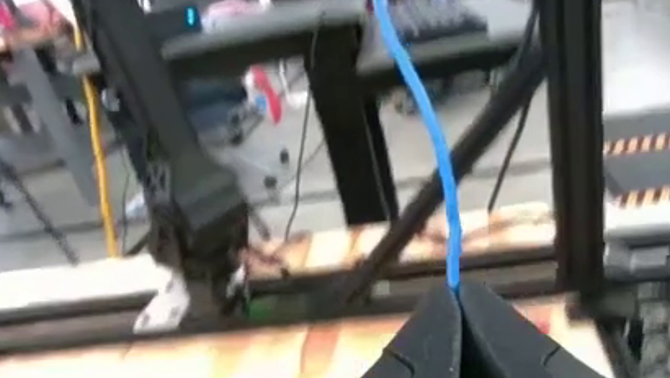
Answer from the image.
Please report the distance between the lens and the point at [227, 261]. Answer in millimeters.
534 millimeters
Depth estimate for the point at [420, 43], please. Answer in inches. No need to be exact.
32 inches
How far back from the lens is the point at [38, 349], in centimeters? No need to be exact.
59 centimeters
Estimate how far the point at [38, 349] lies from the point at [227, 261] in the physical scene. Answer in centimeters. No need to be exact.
23 centimeters
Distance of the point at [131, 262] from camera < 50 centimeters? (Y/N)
N
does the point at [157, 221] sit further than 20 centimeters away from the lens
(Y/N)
Y
